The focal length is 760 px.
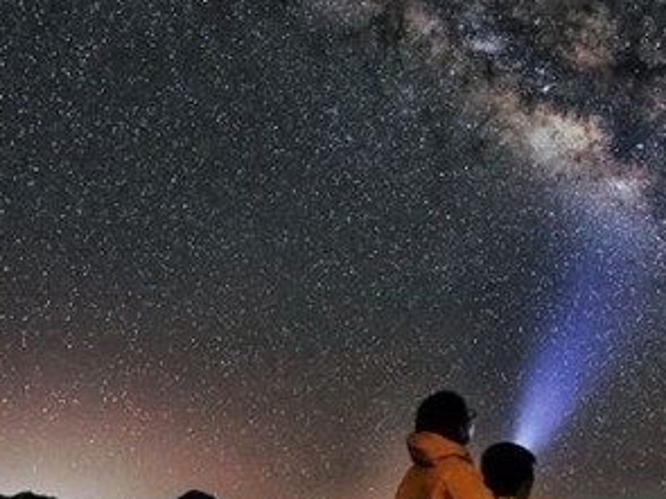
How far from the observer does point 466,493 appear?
216cm

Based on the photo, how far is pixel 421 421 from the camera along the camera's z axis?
2390 mm

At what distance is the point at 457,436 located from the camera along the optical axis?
7.69ft

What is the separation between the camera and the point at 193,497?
3454 cm

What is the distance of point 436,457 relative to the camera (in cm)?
227
